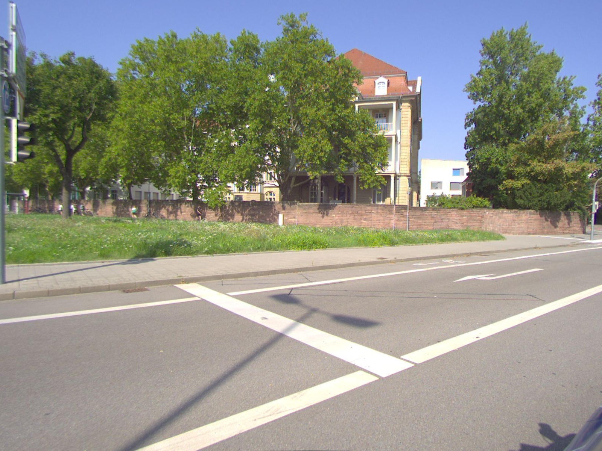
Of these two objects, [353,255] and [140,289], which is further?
[353,255]

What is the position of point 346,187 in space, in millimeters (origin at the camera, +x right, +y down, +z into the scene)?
(5829, -4679, 47649)

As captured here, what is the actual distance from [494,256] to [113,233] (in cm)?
1495

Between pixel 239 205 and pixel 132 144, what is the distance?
12.0 m

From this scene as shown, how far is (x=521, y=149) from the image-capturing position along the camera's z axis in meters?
36.0

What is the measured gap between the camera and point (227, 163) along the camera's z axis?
32.3m

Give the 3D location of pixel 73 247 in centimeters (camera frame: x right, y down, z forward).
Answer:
(-662, 63, 1110)

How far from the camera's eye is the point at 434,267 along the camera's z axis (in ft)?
38.4

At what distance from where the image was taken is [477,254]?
16.2 meters

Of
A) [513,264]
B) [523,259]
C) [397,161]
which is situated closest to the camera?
[513,264]

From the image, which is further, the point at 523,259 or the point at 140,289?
the point at 523,259

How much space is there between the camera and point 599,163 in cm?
3169

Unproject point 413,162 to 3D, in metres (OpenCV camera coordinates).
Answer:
(16.98, -9.17, 55.62)

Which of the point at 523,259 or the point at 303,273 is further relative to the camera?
the point at 523,259

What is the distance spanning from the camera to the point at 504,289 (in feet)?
26.2

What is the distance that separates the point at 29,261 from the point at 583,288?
13125 millimetres

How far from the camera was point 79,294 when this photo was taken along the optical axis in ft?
23.7

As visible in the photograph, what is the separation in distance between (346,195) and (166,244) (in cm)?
3732

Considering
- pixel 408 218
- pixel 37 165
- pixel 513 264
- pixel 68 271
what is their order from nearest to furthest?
1. pixel 68 271
2. pixel 513 264
3. pixel 408 218
4. pixel 37 165

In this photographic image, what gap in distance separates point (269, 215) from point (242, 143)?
330 inches

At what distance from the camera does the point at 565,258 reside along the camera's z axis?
14.8 metres

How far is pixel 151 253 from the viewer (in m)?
11.3

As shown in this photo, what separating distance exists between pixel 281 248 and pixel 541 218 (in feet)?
104
